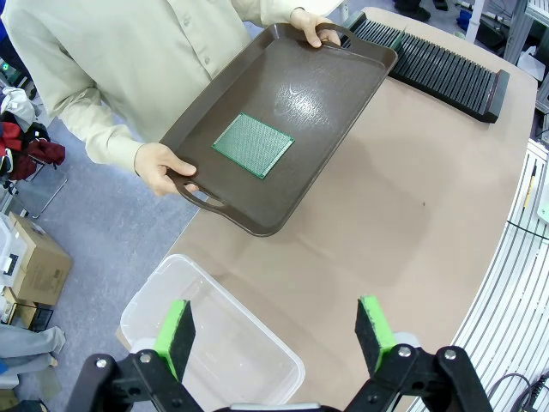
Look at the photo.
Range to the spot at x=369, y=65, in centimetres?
approximately 49.4 centimetres
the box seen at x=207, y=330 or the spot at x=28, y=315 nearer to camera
the box seen at x=207, y=330
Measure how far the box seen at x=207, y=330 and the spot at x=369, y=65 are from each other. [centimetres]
approximately 59.2 centimetres
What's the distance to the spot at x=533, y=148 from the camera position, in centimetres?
approximately 68.9 centimetres
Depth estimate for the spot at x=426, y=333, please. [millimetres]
approximately 496 millimetres
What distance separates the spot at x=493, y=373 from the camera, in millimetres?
approximately 529 millimetres
